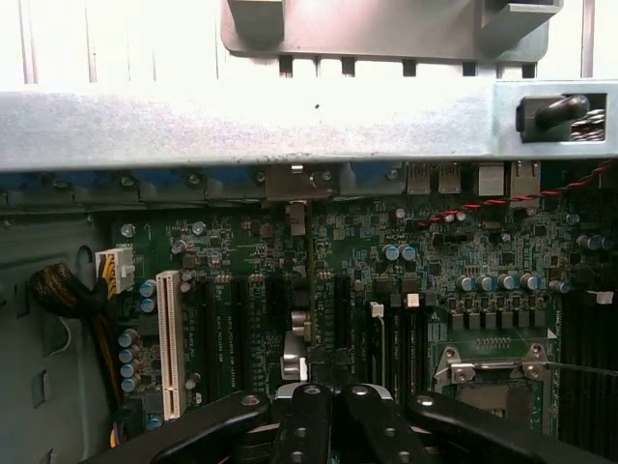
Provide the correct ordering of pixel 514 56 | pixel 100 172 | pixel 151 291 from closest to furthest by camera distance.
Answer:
pixel 100 172 < pixel 151 291 < pixel 514 56

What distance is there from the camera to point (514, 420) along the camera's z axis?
24.0cm

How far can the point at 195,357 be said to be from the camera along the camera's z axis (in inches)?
9.06

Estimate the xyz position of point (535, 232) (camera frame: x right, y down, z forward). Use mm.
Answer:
(140, -3, 233)

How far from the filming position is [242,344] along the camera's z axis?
0.230m

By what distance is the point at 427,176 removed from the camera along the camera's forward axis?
212 millimetres

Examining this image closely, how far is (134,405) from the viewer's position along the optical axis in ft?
0.734

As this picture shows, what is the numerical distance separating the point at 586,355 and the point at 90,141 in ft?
0.953

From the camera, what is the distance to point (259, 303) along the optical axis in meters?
0.230

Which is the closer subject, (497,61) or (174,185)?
(174,185)

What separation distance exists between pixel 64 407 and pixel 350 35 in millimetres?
262

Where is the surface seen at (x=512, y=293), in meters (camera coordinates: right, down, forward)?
(0.127, 0.035, 0.235)

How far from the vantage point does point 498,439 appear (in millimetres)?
82

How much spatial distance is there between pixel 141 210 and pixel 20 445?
0.124m

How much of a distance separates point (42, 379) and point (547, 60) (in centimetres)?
34.0

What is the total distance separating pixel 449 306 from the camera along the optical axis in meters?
0.235

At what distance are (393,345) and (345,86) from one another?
187mm

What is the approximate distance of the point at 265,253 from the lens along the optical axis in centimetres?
22.9

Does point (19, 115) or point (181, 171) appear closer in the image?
point (19, 115)

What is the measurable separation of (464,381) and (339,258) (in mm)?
109

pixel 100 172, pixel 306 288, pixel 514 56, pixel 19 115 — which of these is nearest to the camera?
pixel 19 115

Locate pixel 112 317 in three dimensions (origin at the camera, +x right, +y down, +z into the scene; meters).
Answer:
(-0.114, 0.047, 0.219)

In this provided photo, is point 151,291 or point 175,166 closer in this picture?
point 175,166
